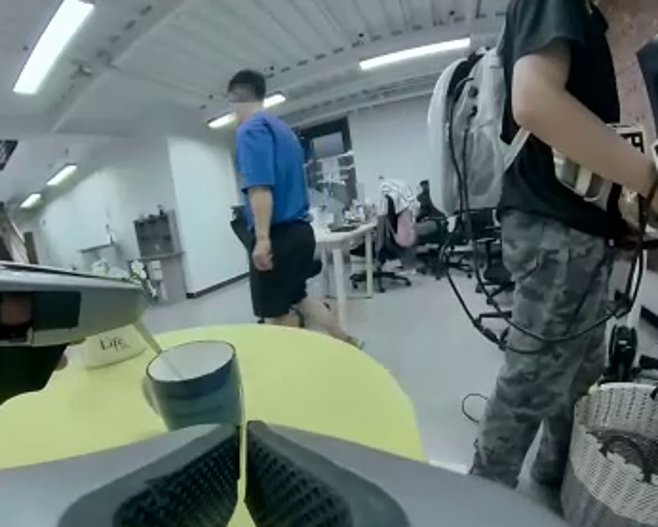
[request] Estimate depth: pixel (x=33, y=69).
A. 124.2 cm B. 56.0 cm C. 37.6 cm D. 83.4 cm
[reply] A
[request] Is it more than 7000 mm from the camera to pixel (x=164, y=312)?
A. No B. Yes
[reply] A
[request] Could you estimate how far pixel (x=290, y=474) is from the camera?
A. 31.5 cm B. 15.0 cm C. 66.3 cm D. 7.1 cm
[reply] D
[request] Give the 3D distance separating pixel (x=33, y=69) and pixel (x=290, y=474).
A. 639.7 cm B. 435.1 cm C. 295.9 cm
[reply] C
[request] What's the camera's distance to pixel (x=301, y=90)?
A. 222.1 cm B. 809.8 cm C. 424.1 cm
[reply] C
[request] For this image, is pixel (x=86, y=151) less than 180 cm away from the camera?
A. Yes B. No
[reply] B
